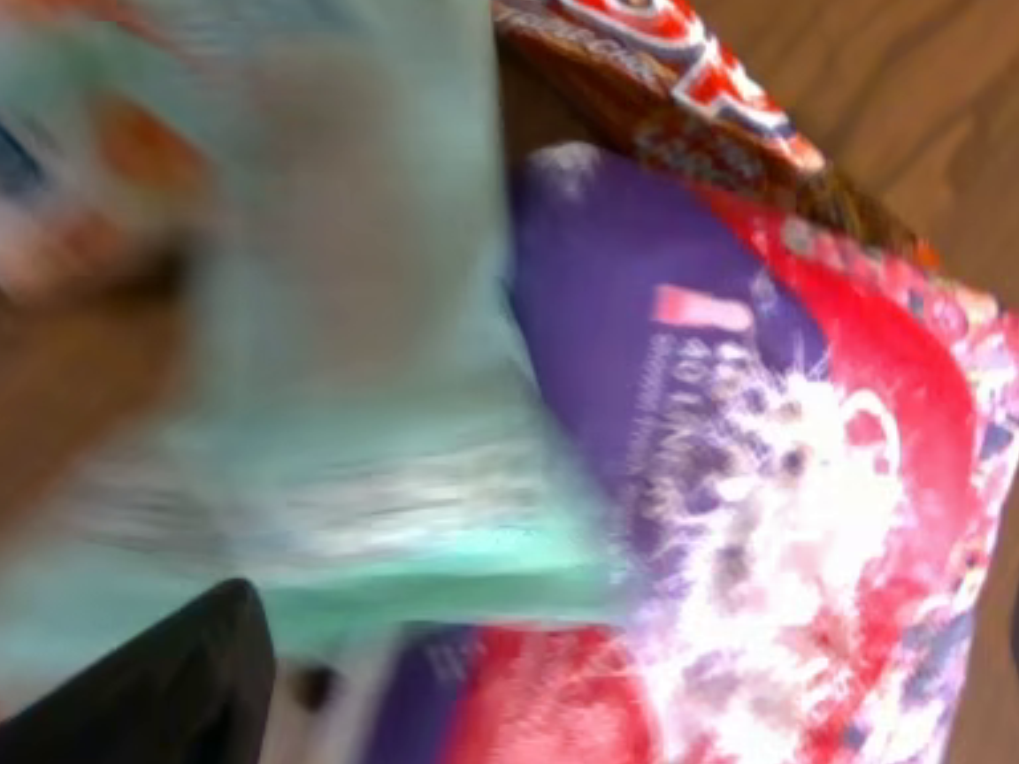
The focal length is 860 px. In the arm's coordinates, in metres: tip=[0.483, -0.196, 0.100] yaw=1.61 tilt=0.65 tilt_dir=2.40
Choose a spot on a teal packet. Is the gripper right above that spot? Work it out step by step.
Teal packet: at (351, 473)
Going straight down, the gripper lands at: (476, 546)
Error right in the image ≈ -0.019 m
Error up in the image ≈ 0.012 m
Image right, in the arm's axes = (cos(yaw), sin(yaw)) = (cos(1.61), sin(1.61)) = (-0.039, 0.999)
Image up, in the arm's axes = (-sin(yaw), cos(yaw)) = (-0.999, -0.039)
Move = error right × image right + error up × image up = -0.019 × (-0.039, 0.999) + 0.012 × (-0.999, -0.039) = (-0.011, -0.019) m
Goal = tip + move = (0.483, -0.196) + (-0.011, -0.019) = (0.472, -0.215) m
Distance to move = √((-0.011)² + (-0.019)²) = 0.022 m
Lined up (within 0.02 m)? 0.022 ≥ 0.02, so no
